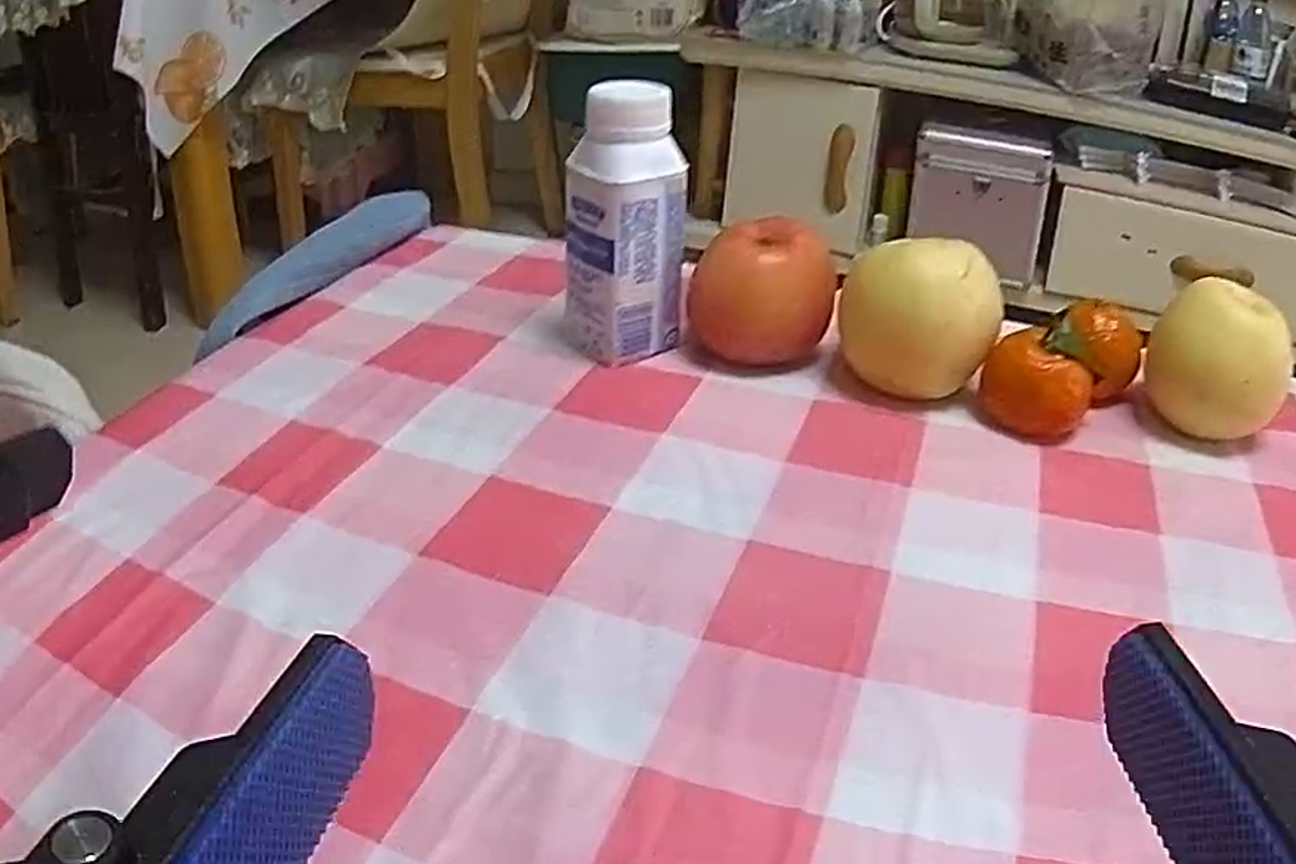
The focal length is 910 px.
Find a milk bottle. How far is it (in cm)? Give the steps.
Pixel: (628, 243)
Endpoints: (621, 363), (629, 79)
Span in the image = sqrt((629 - 621)^2 + (363 - 79)^2) = 284 px
True span ≈ 13.8 cm
Distance from the camera = focal length * true span / span in the image = 910 * 13.8 / 284 = 44.2 cm
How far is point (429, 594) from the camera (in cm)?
30.1
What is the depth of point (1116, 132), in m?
1.36
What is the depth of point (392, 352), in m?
0.45
